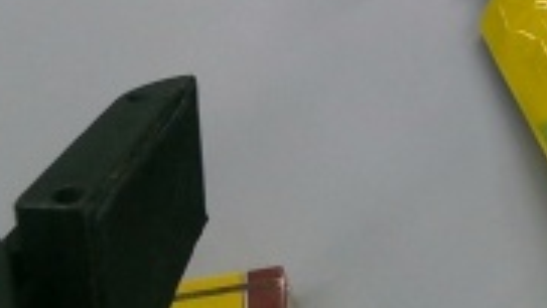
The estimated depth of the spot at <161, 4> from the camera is 29.6 centimetres.
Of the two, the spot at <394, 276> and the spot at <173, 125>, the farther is the spot at <394, 276>.
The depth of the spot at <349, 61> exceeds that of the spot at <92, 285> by 18.8 centimetres.
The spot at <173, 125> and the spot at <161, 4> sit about 21.9 centimetres from each other.
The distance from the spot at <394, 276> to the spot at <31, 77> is 17.2 centimetres.
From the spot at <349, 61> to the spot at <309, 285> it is 9.3 centimetres.
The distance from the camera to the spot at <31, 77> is 28.3 centimetres.
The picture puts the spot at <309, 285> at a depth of 21.0 centimetres.
